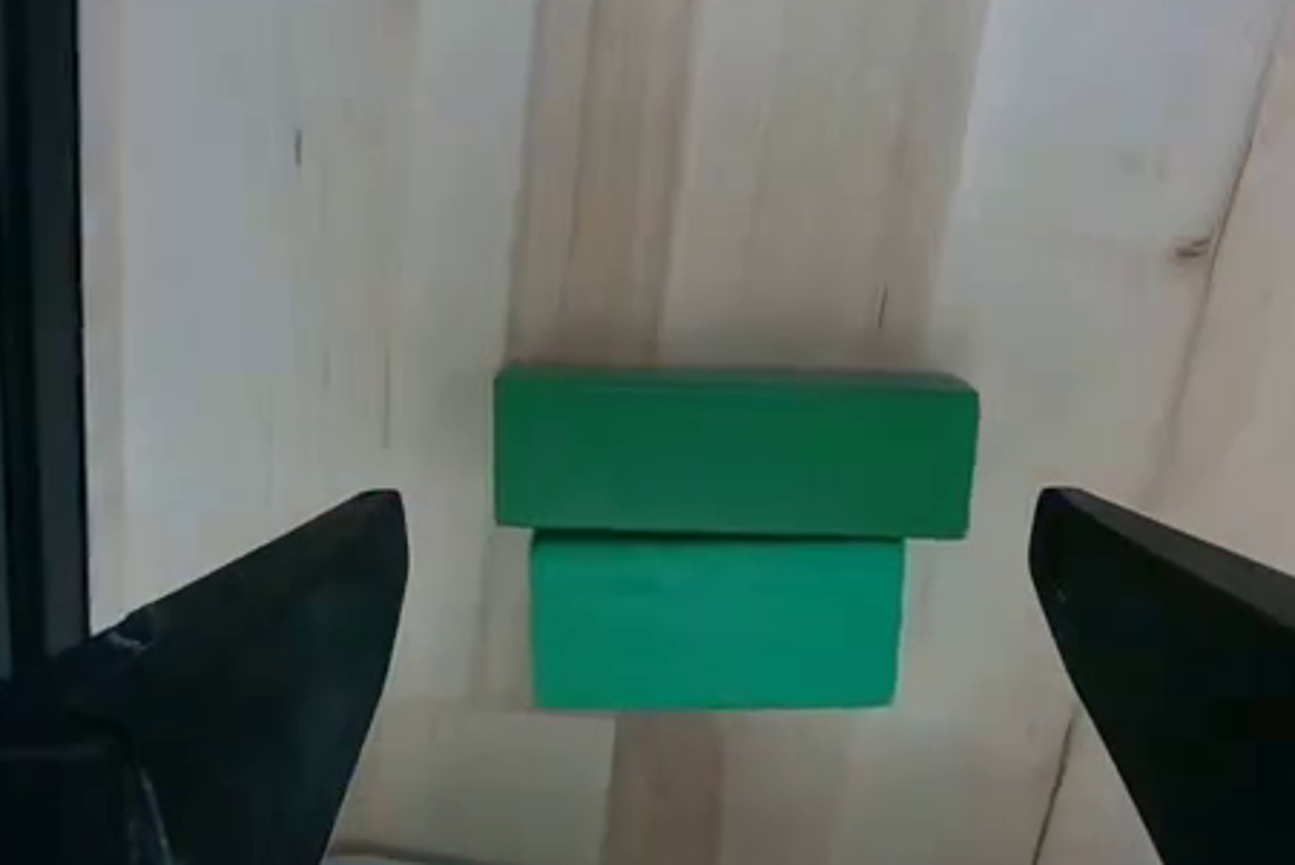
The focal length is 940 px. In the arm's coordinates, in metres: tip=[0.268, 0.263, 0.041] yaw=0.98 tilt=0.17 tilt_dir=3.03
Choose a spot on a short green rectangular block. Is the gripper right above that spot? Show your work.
Short green rectangular block: pixel (733, 455)
Where the gripper would land: (739, 449)
Gap right in the picture ≈ 0.000 m
Gap up in the picture ≈ -0.001 m
Picture right, in the arm's axes = (cos(yaw), sin(yaw)) = (cos(0.98), sin(0.98)) = (0.557, 0.830)
Picture up, in the arm's axes = (-sin(yaw), cos(yaw)) = (-0.830, 0.557)
Move = gap right · picture right + gap up · picture up = 0.000 · (0.557, 0.830) + (-0.001) · (-0.830, 0.557) = (0.001, -0.001) m
Target = tip + move = (0.268, 0.263) + (0.001, -0.001) = (0.269, 0.262) m
Distance to move = √(0.001² + (-0.001)²) = 0.001 m
Lined up (within 0.02 m)? 0.001 < 0.02, so yes
